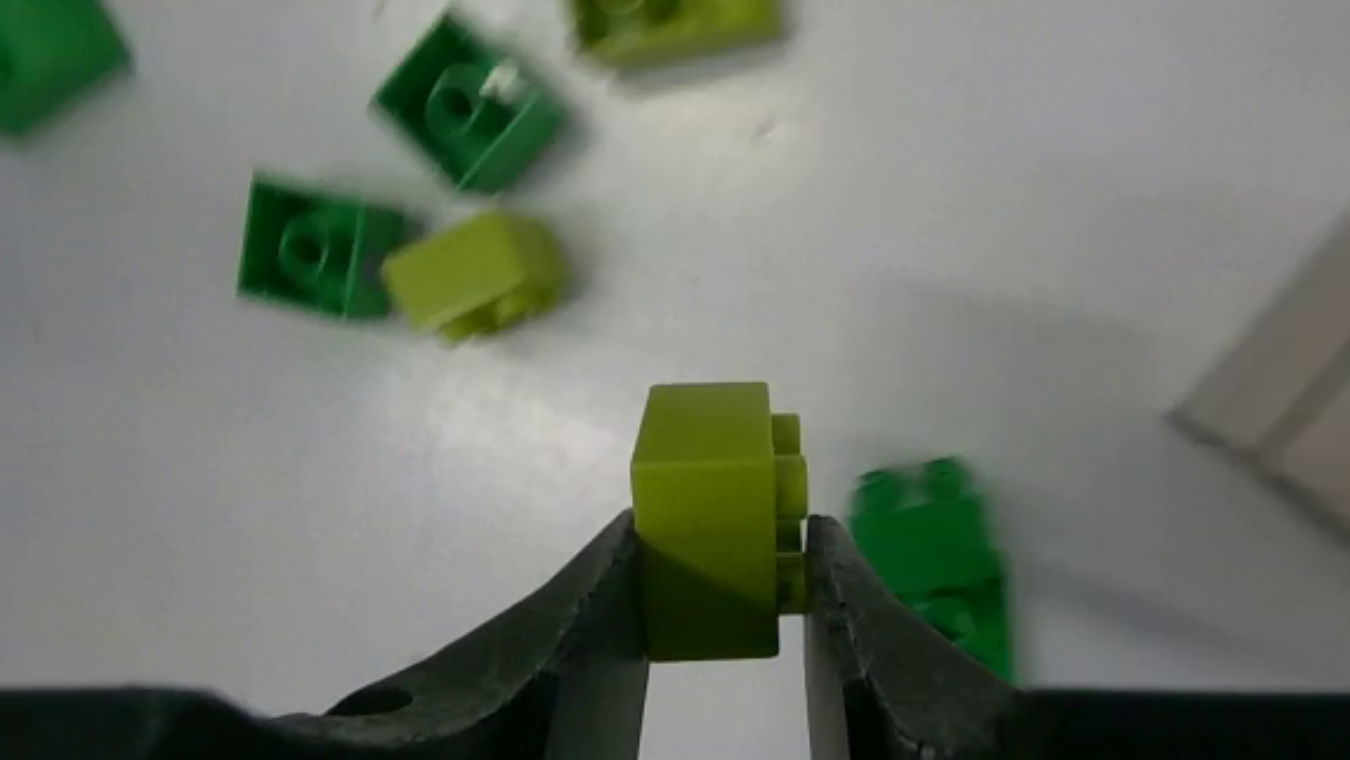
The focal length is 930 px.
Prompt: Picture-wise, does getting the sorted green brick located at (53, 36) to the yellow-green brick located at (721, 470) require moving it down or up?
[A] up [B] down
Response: [B] down

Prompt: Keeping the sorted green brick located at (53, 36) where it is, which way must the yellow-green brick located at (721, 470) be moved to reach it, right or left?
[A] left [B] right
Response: [A] left

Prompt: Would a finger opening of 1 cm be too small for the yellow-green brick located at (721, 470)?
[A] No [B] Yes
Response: [B] Yes

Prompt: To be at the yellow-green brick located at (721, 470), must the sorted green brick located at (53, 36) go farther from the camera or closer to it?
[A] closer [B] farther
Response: [A] closer

